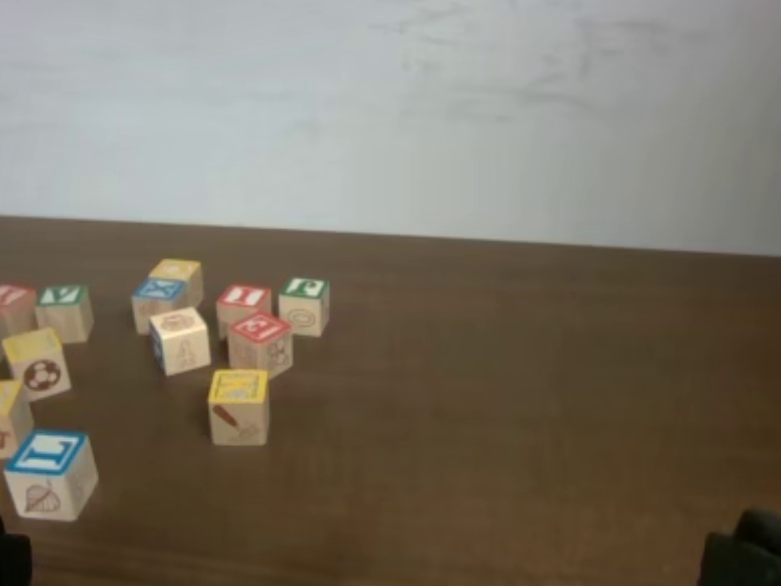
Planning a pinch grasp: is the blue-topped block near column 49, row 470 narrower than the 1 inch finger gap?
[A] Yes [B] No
B
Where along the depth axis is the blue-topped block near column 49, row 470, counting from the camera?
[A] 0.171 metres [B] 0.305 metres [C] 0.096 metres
B
